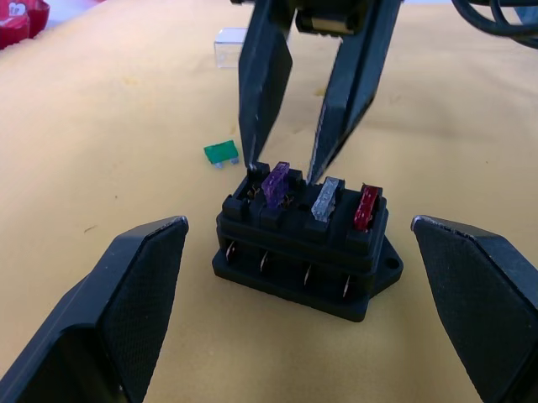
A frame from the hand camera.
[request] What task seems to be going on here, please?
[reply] Inserting or removing fuses
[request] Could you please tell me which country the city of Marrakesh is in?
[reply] Morocco
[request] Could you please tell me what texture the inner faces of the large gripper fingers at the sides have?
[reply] A fine, textured grid-like pattern
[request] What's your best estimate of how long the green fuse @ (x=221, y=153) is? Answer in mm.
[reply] The physical length of the green fuse @ (x=221, y=153) comes to roughly 18mm.
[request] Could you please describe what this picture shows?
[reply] A black fuse box holding a few coloured fuses sits on a tan surface, with dark gripper fingers around it and a green fuse lying behind it.
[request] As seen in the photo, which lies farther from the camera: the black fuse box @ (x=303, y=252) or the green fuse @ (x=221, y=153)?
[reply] Out of the black fuse box @ (x=303, y=252) and the green fuse @ (x=221, y=153), the one further from the camera is the green fuse.
